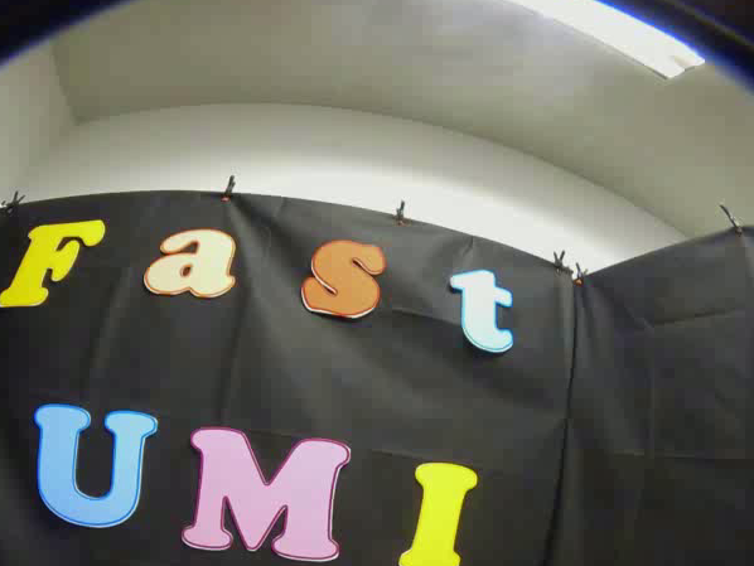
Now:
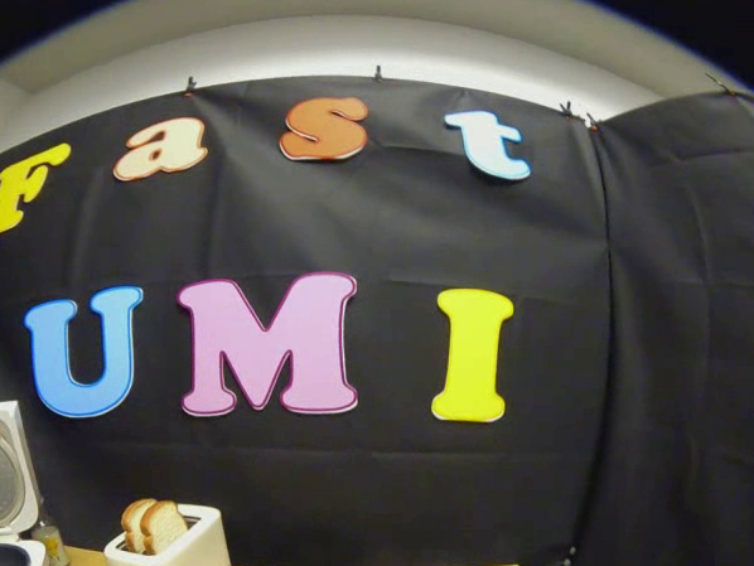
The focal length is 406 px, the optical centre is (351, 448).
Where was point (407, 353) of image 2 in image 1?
[384, 514]
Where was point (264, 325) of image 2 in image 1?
[266, 480]
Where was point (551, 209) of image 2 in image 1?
[523, 381]
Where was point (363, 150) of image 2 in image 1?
[374, 311]
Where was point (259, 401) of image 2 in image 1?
[253, 544]
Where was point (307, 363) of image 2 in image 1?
[299, 518]
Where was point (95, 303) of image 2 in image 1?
[109, 421]
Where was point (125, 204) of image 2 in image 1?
[151, 318]
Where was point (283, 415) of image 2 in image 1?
[272, 558]
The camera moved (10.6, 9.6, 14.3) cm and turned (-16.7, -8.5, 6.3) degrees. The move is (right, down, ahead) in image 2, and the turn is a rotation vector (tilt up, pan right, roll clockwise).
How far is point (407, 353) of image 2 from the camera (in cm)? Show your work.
In image 1: (384, 514)
Lens distortion: too large to triangulate
Depth ≈ 77.0 cm
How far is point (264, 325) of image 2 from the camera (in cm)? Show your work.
In image 1: (266, 480)
Lens distortion: too large to triangulate
Depth ≈ 74.3 cm
